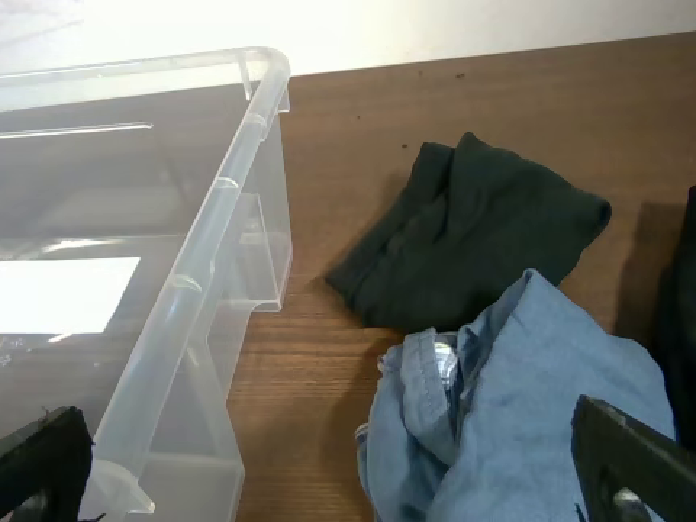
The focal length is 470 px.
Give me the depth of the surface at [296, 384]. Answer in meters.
0.264
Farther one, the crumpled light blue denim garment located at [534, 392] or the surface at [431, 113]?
surface at [431, 113]
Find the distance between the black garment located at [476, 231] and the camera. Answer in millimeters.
275
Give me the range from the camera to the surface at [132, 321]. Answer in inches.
12.1
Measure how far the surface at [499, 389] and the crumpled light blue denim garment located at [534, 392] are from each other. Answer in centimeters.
1.4
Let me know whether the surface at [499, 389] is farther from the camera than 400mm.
Nope
